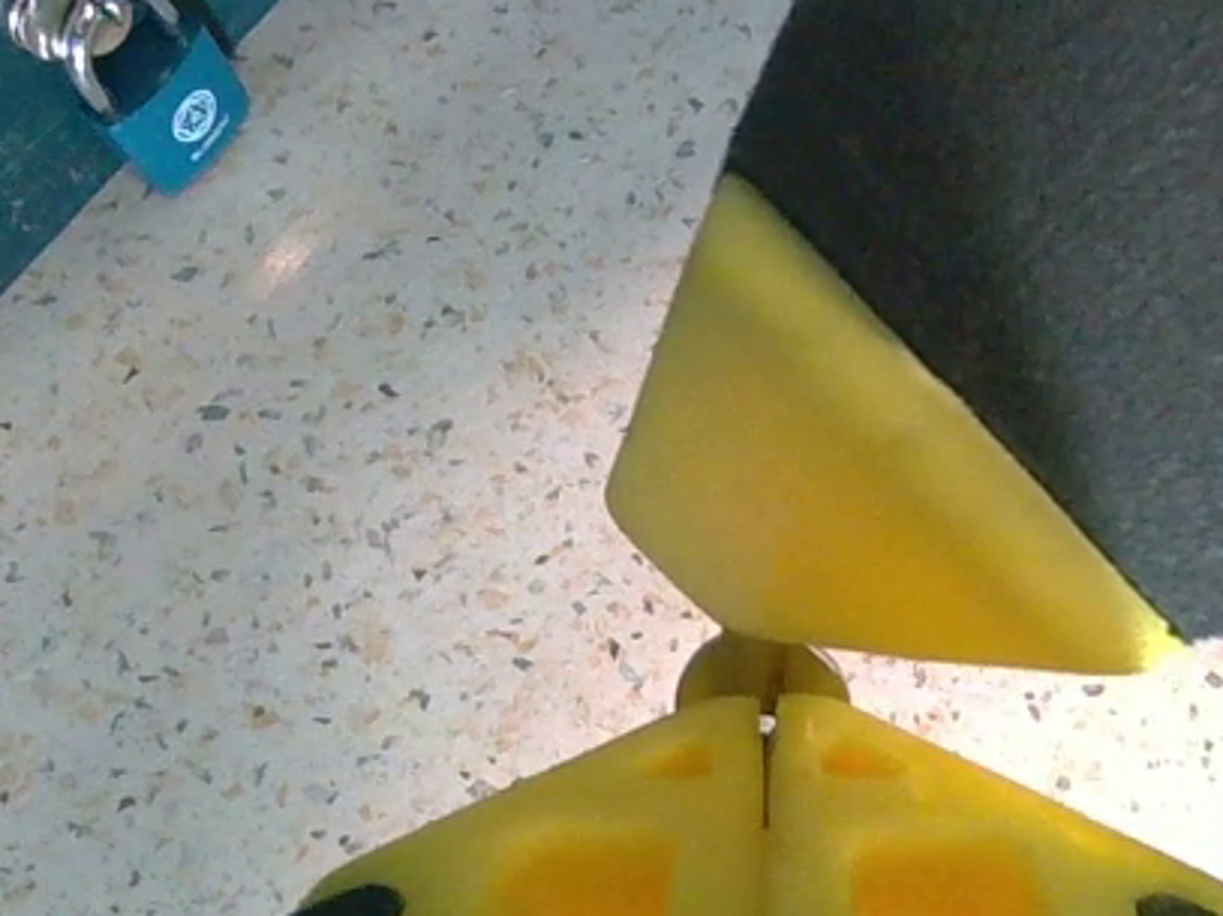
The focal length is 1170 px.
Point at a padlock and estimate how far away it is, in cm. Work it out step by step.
Pixel: (166, 97)
Edge pixels: (90, 110), (210, 30)
Size in pixels = sqrt((210 - 90)^2 + (110 - 30)^2) = 144 px
Actual size: about 2.4 cm
Depth = focal length * actual size / size in pixels = 1170 * 2.4 / 144 = 19.5 cm
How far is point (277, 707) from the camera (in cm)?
19.0
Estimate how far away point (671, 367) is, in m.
0.07
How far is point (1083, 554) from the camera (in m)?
0.06
